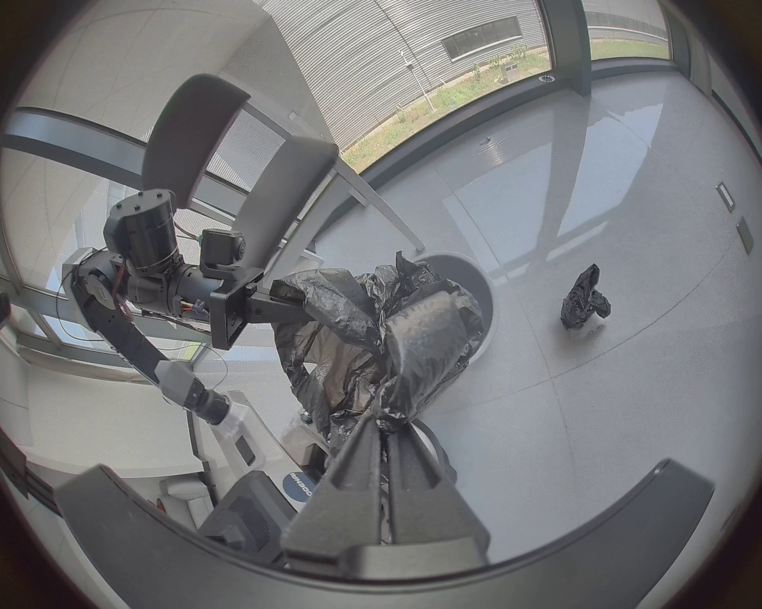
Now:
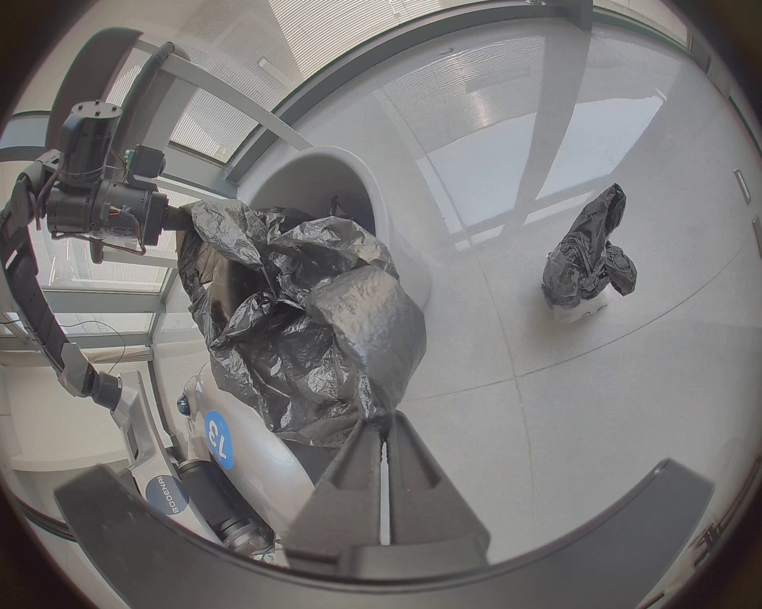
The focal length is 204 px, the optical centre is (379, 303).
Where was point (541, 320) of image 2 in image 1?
[563, 340]
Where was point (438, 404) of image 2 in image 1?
[501, 403]
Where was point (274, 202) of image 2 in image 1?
[412, 274]
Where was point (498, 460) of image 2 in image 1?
[545, 442]
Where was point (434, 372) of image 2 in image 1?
[497, 380]
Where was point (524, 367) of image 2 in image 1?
[555, 371]
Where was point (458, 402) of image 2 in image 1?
[515, 400]
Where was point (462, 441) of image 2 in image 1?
[519, 430]
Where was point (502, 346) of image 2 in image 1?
[540, 359]
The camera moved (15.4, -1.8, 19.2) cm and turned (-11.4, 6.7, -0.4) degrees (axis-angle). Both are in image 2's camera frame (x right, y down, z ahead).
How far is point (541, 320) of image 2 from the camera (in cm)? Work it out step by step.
In image 1: (563, 340)
Lens distortion: too large to triangulate
Depth: about 27.2 cm
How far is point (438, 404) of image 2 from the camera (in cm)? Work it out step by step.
In image 1: (501, 403)
Lens distortion: too large to triangulate
Depth: about 34.6 cm
